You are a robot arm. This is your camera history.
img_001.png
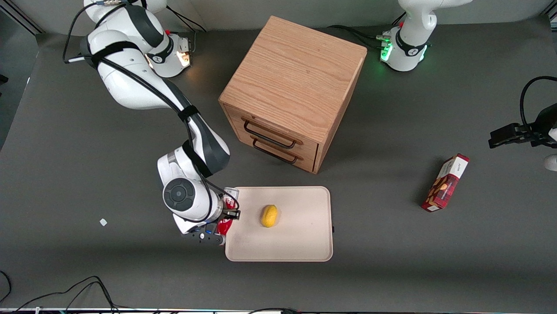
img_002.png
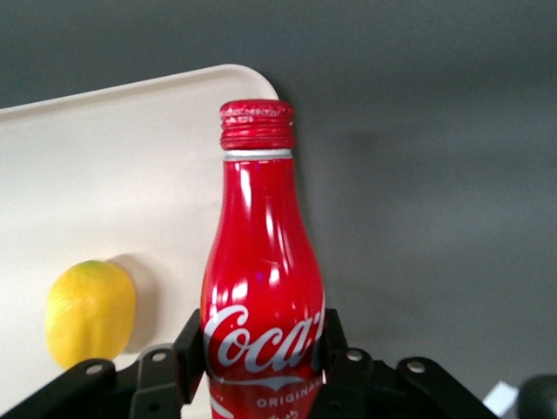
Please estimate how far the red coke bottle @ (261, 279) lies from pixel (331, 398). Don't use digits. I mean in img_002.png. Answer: five centimetres
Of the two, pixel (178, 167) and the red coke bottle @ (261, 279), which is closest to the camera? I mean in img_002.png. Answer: the red coke bottle @ (261, 279)
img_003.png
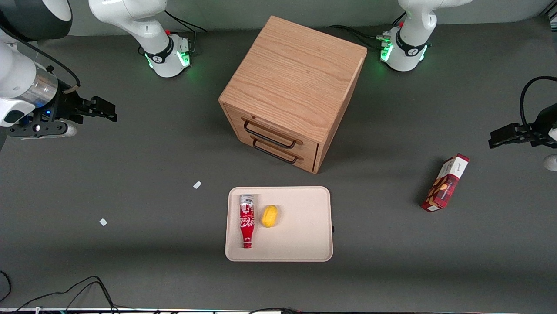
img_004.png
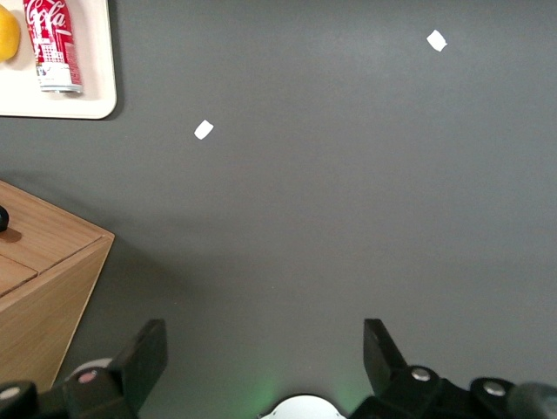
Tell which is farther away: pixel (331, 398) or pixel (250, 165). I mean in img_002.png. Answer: pixel (250, 165)
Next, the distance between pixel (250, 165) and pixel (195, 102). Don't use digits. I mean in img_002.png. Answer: fifteen centimetres
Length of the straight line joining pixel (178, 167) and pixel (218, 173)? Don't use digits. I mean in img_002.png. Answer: three centimetres
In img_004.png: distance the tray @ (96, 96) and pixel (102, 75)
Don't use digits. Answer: three centimetres
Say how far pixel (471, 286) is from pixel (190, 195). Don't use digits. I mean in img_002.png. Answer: twenty-two centimetres
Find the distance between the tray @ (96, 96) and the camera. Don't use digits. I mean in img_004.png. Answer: fifty-one centimetres
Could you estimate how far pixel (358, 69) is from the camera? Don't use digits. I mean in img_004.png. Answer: fifty centimetres
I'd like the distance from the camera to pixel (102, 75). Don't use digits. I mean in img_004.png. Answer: fifty-one centimetres
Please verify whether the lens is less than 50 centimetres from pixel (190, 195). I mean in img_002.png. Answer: yes
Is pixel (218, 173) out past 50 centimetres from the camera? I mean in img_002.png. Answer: no
